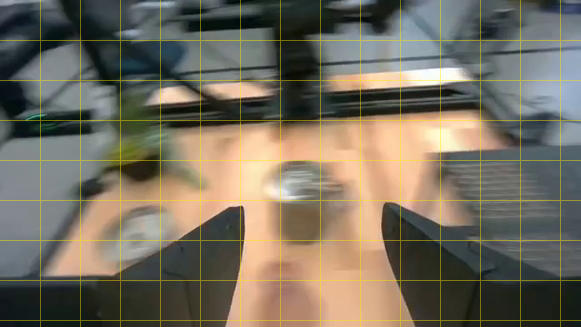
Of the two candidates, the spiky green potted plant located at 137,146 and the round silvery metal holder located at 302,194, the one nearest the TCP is the round silvery metal holder.
